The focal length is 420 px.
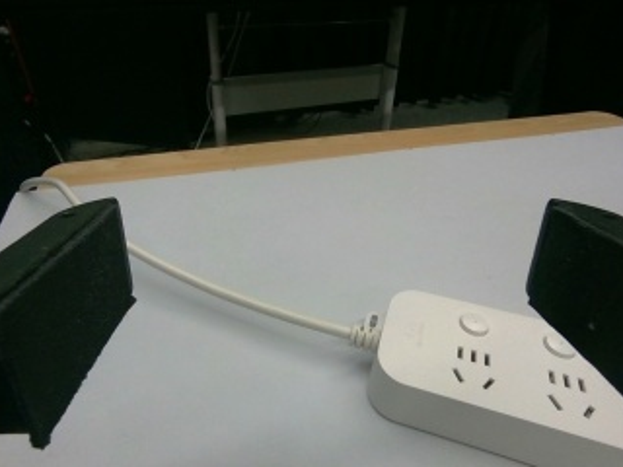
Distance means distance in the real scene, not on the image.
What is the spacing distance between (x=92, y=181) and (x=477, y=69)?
277.7 cm

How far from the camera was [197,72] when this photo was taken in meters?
1.946

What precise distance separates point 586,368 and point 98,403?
0.807 feet

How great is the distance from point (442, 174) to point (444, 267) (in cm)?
16.3

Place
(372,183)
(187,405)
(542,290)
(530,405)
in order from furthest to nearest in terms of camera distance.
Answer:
(372,183)
(187,405)
(530,405)
(542,290)

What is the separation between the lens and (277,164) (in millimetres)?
457

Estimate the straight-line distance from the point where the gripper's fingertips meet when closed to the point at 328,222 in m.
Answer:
0.253

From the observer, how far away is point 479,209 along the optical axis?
15.42 inches

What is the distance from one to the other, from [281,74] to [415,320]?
1.744 meters

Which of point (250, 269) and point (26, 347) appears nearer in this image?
point (26, 347)

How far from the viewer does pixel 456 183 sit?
1.417 ft

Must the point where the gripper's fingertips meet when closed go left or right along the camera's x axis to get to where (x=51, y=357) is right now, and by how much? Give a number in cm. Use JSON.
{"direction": "left", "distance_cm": 4.8}

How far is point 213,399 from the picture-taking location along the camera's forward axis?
22.0 centimetres

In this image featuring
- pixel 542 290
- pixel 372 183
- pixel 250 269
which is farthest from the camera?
pixel 372 183

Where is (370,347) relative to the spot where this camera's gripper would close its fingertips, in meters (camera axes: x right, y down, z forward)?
(0.026, 0.060, 0.119)

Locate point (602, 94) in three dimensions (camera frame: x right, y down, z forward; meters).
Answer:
(0.902, -0.432, 1.330)

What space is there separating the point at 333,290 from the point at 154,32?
184.0cm

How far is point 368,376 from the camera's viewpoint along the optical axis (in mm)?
236

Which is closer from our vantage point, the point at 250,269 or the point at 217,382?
the point at 217,382

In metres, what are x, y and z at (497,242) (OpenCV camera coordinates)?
(0.151, 0.007, 0.349)

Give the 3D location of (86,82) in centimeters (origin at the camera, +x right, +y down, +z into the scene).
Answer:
(-97.9, -65.7, 180.0)

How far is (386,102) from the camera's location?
6.491 feet

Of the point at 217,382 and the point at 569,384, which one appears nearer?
the point at 569,384

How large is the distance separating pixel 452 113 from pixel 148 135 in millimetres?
1796

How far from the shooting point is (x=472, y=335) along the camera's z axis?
22.4 centimetres

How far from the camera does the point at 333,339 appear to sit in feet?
0.843

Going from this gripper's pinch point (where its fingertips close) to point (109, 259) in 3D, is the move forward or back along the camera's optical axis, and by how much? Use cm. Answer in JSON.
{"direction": "back", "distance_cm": 2.9}
